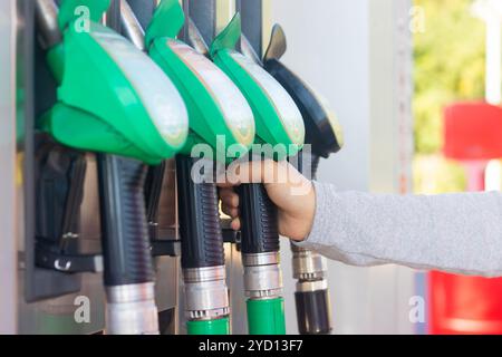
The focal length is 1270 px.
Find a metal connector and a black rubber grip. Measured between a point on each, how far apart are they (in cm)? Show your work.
Metal connector: pixel (205, 292), depth ≈ 127.8 cm
Black rubber grip: pixel (124, 221), depth ≈ 116.3 cm
Gap across the image ≈ 10.4 cm
Depth gap = 127.8 - 116.3 = 11.5 cm
Distance = √(gap across the image² + depth gap²) = √(10.4² + 11.5²) = 15.5 cm
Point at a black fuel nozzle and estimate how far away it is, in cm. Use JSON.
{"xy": [319, 147], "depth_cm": 152.9}
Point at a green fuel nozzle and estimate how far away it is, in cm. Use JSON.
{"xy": [254, 196], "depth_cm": 142.6}
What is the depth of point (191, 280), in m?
1.29
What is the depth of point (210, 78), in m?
1.24
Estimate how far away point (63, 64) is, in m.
1.16
